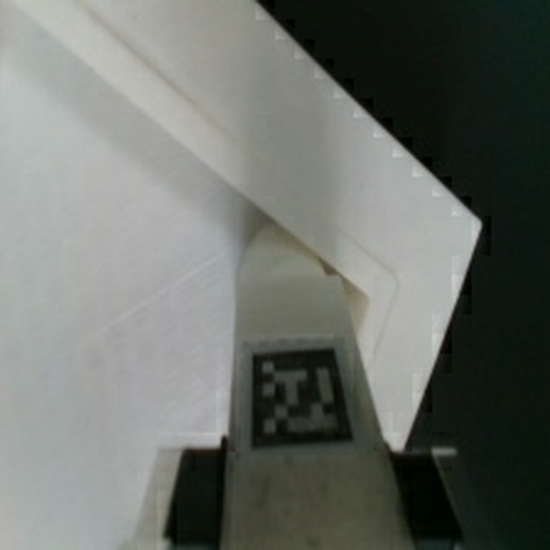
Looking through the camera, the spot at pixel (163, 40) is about 10.0 centimeters away.
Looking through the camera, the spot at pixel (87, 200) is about 13.0 centimeters away.
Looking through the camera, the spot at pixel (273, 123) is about 10.7 centimeters away.
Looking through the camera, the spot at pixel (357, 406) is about 7.4 centimeters away.
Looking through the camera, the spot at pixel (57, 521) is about 15.1 centimeters away.
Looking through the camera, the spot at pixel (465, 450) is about 17.4 centimeters away.
